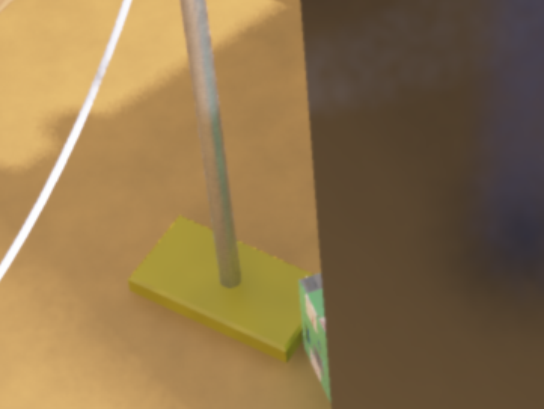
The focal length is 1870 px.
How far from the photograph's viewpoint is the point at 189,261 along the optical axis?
111.5 centimetres

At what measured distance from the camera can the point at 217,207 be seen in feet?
3.427

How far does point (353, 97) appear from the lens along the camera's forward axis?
2.266 ft

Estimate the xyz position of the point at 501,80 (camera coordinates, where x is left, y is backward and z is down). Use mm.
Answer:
(-74, -601, -40)

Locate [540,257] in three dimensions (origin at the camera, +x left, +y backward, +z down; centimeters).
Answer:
(-9.2, -64.4, 1.8)

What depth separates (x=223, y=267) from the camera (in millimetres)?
1087

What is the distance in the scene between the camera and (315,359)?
1.063 meters

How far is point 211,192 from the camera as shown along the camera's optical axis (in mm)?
1036

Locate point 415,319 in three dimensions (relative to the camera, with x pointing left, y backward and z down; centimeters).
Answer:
(-5.8, -75.4, 4.6)

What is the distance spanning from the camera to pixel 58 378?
3.563ft

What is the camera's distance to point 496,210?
650mm

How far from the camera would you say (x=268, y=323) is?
1082mm
